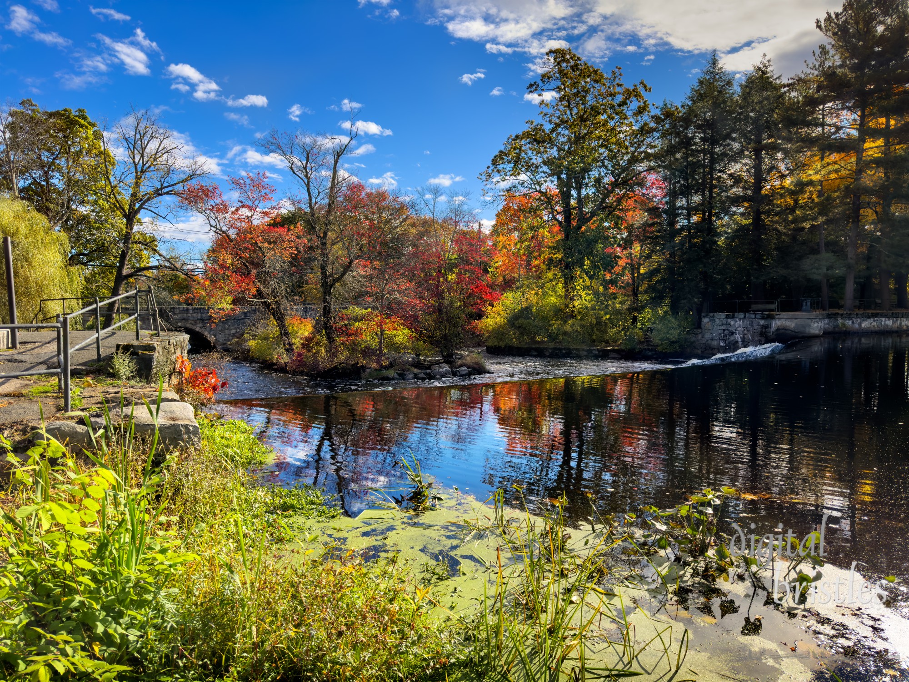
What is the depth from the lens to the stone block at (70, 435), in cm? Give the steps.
Edge pixels: (50, 422), (85, 447)
True size parallel to the image plane ≈ 33.1 cm
Apparent size = √((85 − 50)² + (447 − 422)²) = 43 px
Focal length ≈ 500 px
Distance = focal length × true size ÷ apparent size = 500 × 33.1 ÷ 43 = 384.9 cm
